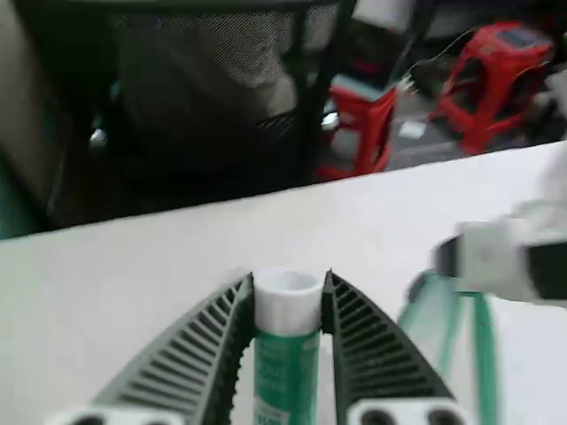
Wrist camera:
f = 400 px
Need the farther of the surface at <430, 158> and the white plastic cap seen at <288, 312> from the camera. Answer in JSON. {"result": "surface at <430, 158>"}
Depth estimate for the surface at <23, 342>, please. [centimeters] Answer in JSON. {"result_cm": 44.4}
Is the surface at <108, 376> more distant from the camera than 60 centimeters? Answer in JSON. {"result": false}
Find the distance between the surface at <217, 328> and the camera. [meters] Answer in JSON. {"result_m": 0.104}
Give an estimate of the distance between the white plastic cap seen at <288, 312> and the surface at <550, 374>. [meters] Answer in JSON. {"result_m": 0.430}
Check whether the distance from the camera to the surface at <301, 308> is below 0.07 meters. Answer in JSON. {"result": false}
